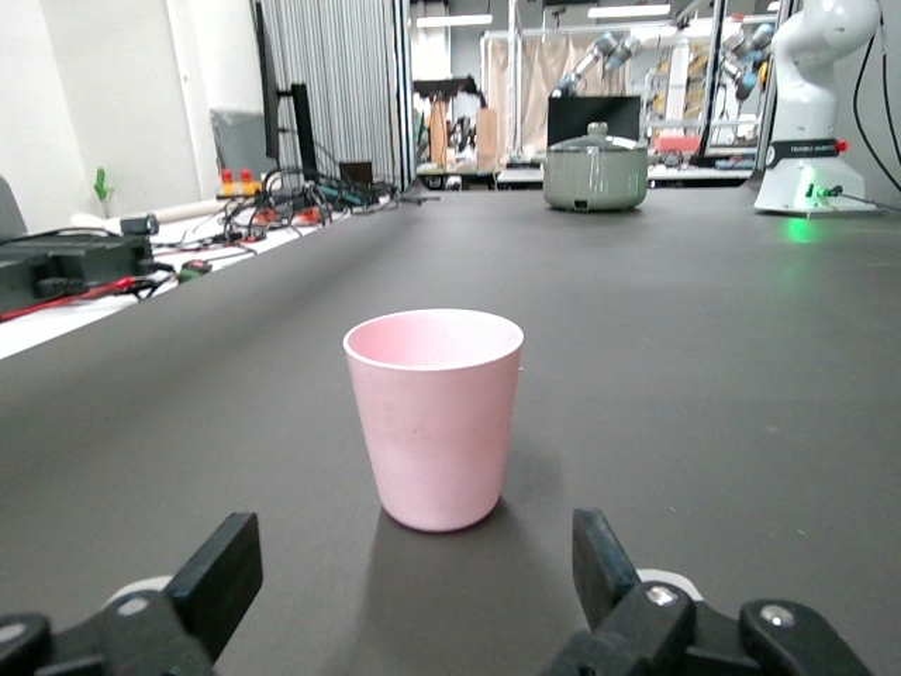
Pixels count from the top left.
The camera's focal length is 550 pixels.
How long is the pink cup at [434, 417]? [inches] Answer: ~4.0 inches.
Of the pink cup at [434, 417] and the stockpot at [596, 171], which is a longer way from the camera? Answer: The stockpot.
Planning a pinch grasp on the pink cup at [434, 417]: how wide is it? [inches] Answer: ~2.5 inches.
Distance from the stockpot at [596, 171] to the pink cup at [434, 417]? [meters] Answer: ~1.145 meters.
